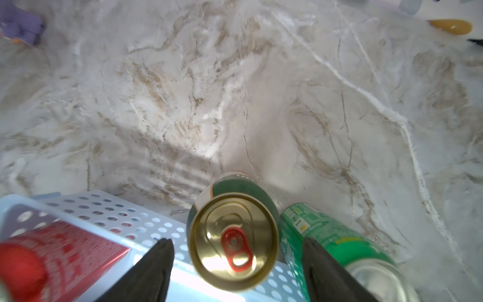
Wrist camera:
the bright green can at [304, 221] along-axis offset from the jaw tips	0.05 meters.
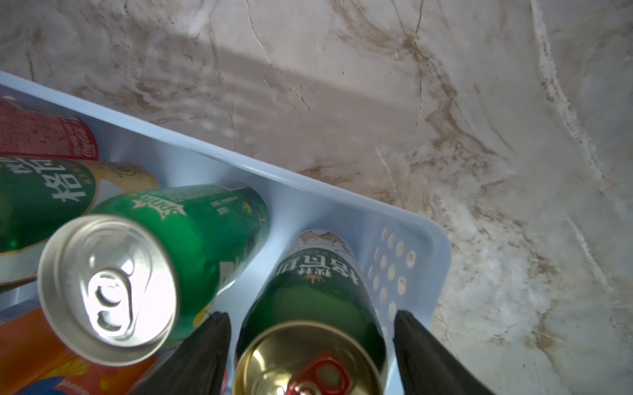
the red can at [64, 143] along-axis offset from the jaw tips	0.10 meters.
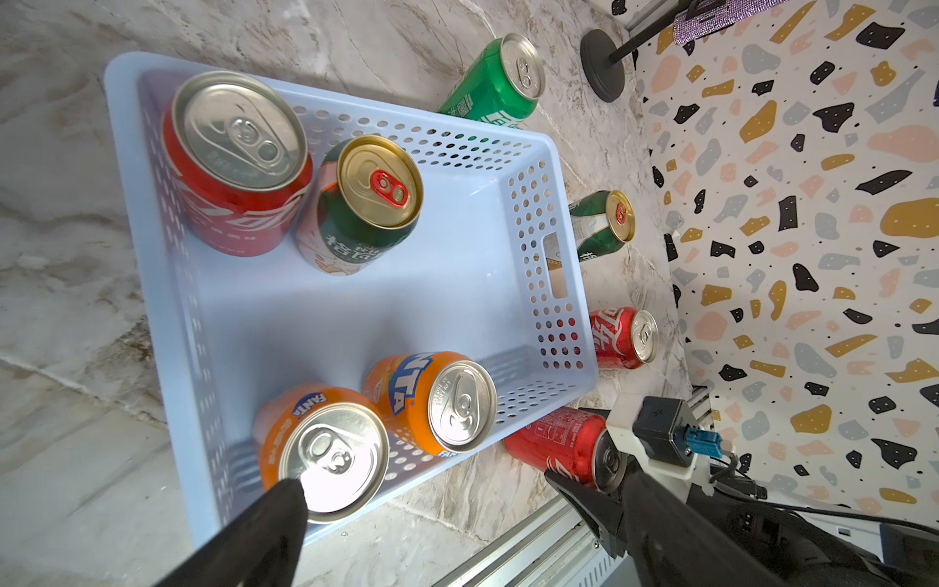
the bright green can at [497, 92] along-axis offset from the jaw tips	0.27 meters.
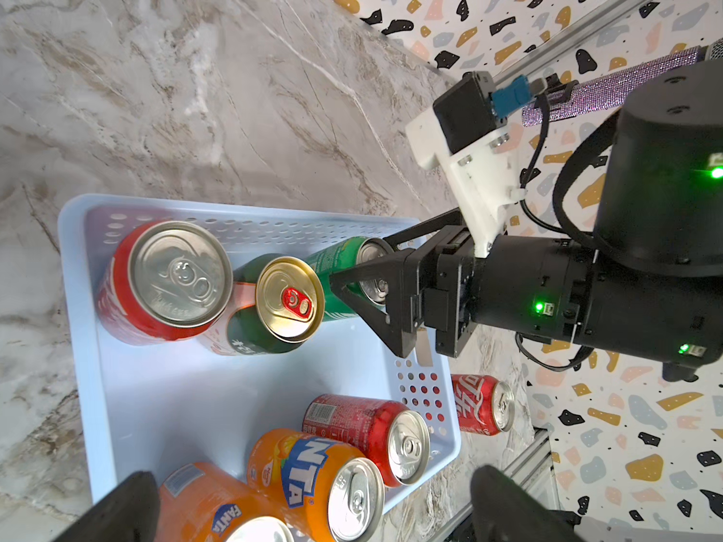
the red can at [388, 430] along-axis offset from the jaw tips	0.12 meters.
